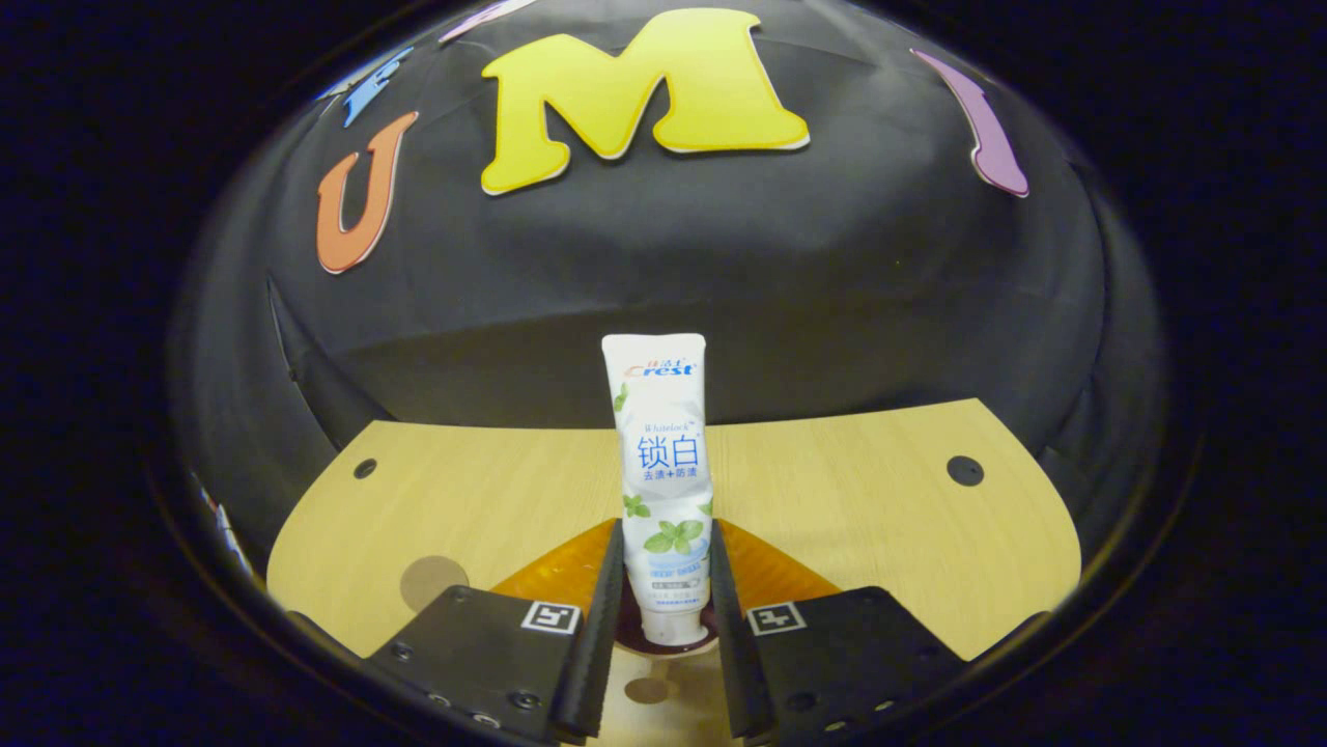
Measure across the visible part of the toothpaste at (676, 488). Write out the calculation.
Real size ≈ 3.4 cm
Edge pixels: (621, 491), (712, 487)
Size in pixels = √((712 − 621)² + (491 − 487)²) = 91 px
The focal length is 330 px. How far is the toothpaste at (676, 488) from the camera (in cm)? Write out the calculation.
Depth = focal length × real size / size in pixels = 330 × 3.4 / 91 = 12.3 cm
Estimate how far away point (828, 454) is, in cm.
34.9
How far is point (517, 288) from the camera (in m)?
0.339
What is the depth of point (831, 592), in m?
0.070
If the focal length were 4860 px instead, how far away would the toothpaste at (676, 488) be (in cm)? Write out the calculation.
Depth = focal length × real size / size in pixels = 4860 × 3.4 / 91 = 181.6 cm
